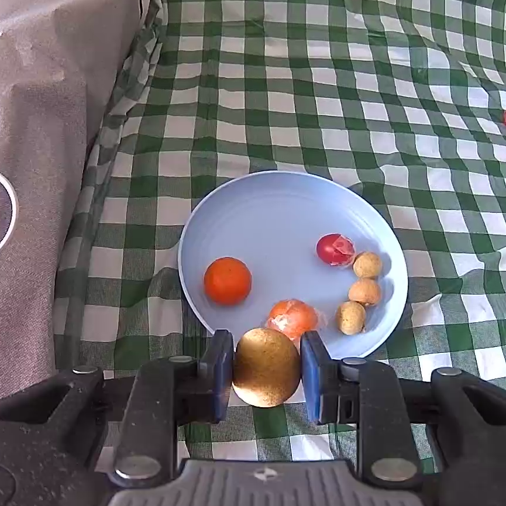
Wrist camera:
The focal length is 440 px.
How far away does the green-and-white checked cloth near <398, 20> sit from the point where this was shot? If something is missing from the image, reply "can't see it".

The depth is 565 mm.

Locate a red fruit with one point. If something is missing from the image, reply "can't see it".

<333, 248>

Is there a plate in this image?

yes

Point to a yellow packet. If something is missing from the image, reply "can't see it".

can't see it

